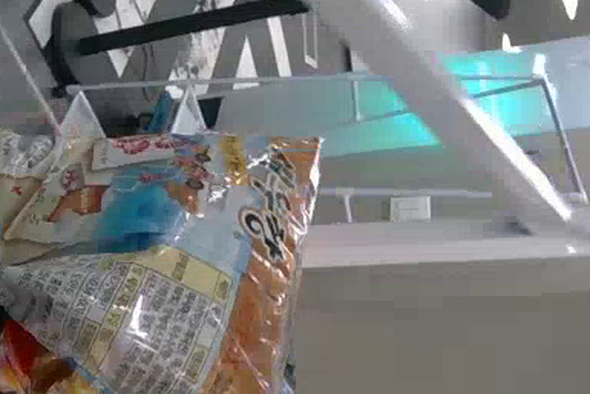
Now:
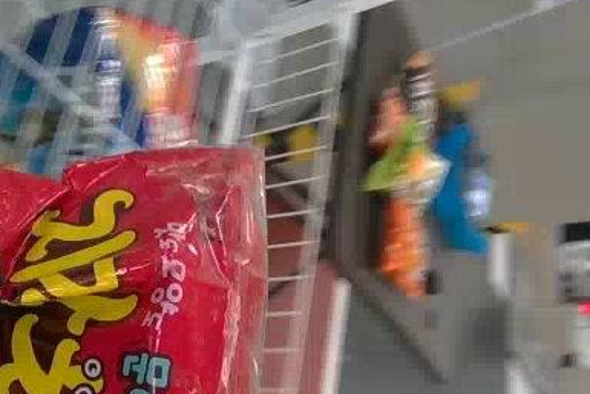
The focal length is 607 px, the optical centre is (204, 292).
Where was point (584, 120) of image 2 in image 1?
[378, 337]
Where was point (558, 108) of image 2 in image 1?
[356, 322]
